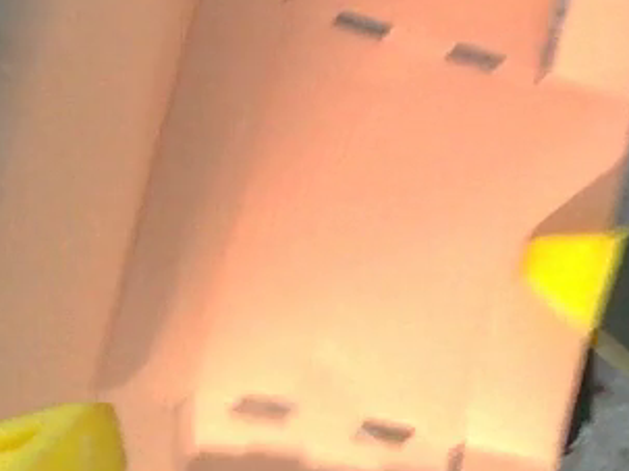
the sheet seen at <378, 200> observed depth: 289 millimeters
the surface at <275, 181> depth value: 274 millimeters
the surface at <472, 391> distance from lens: 303 millimeters
the surface at <254, 3> depth estimate: 255 millimeters
